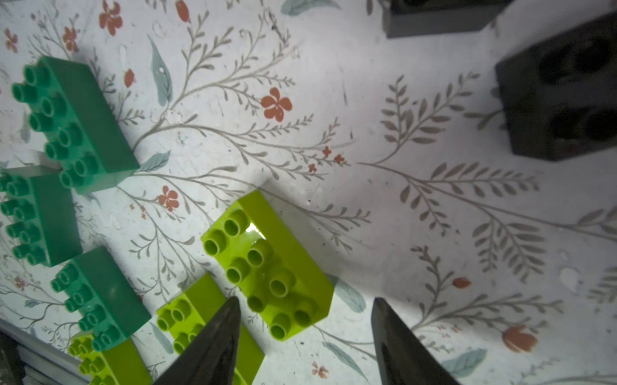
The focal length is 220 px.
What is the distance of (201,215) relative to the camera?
0.130 m

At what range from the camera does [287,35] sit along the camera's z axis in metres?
0.093

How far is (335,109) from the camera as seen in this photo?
95 millimetres

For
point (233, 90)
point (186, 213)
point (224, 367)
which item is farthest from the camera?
point (186, 213)

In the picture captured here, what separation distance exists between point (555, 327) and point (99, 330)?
26.2cm

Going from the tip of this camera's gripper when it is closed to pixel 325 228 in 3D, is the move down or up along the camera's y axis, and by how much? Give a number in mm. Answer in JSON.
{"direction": "up", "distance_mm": 32}

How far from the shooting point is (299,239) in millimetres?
114

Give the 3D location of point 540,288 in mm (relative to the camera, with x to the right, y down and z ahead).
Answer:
(97, 39, 89)

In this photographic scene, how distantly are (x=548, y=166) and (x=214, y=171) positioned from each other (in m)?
0.147

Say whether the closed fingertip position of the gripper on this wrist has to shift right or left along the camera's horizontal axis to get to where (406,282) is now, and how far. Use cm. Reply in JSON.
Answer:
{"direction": "right", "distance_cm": 4.8}

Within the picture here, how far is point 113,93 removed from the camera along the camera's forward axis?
0.420 ft

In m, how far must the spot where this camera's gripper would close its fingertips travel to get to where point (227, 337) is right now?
0.033

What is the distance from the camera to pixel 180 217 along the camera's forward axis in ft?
0.445

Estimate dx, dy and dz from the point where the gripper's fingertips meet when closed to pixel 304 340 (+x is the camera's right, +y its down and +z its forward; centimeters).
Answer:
(-0.2, 3.6, 3.7)

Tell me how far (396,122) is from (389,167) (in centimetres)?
1.8

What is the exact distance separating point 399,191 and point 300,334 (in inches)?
3.94

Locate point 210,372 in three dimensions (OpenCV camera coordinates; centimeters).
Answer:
(-3.1, 5.6, 7.0)

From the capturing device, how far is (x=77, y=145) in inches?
4.61

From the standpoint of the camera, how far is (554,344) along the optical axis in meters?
0.092

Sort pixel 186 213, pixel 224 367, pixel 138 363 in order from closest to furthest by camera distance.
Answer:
pixel 224 367 → pixel 186 213 → pixel 138 363

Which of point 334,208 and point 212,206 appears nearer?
point 334,208

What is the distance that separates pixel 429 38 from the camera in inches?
3.16

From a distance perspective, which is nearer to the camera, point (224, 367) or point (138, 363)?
point (224, 367)

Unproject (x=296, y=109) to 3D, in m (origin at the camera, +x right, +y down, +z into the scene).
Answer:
(-0.005, -0.034, 0.100)

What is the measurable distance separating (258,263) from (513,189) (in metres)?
0.108

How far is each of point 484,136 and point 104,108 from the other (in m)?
0.196
